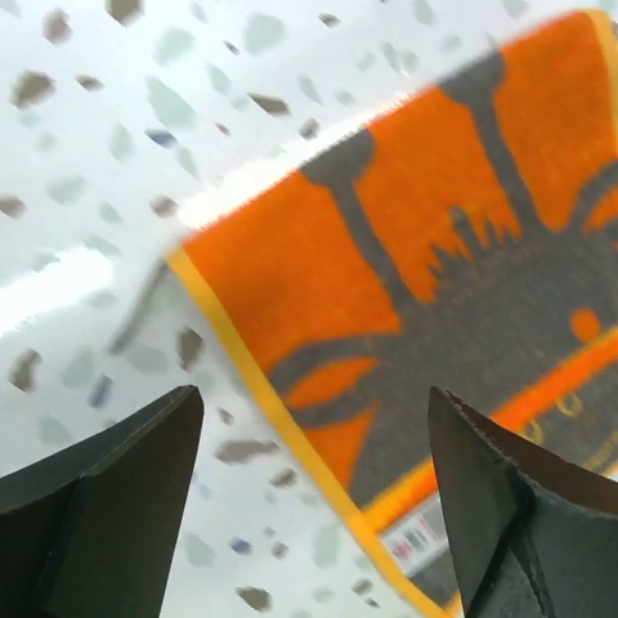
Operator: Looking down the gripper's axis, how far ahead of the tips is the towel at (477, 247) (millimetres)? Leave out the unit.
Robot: 124
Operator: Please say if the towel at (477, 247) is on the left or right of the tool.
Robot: right
